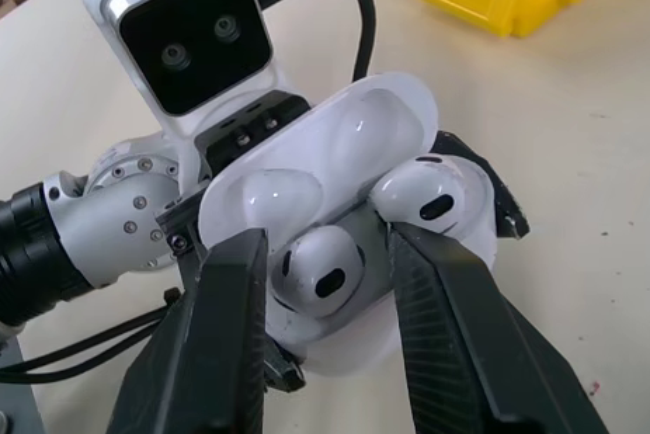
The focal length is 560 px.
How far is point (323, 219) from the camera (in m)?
0.113
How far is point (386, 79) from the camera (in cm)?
11.4
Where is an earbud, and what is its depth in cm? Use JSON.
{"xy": [319, 270], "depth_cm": 10.7}
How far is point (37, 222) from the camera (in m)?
0.229
